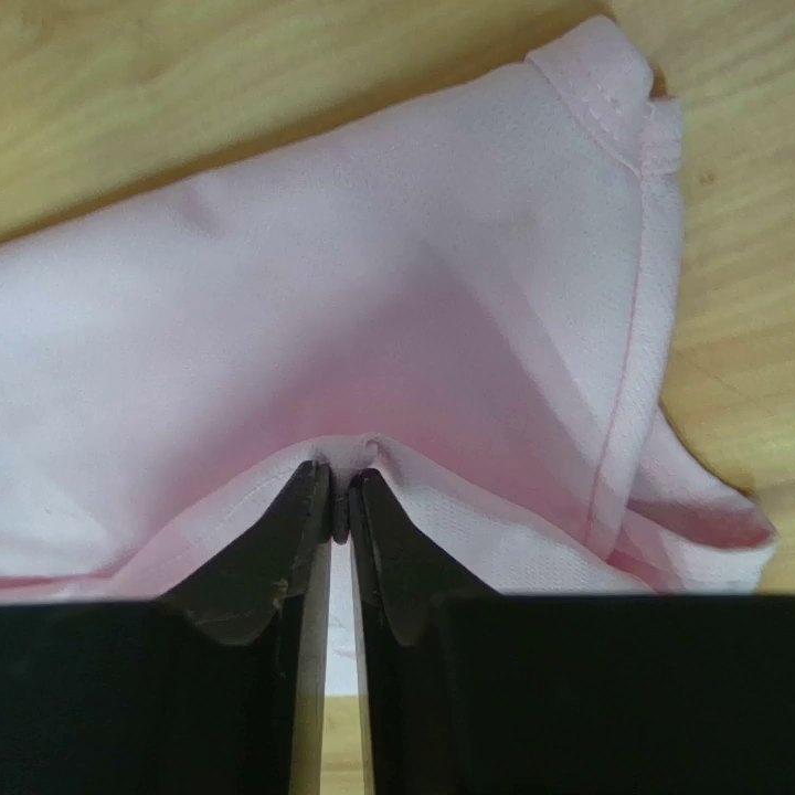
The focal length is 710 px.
**Question:** Measure how far the pink cloth at 141,381 is from the gripper's fingertips. (Unit: cm)
**Answer:** 9.1cm

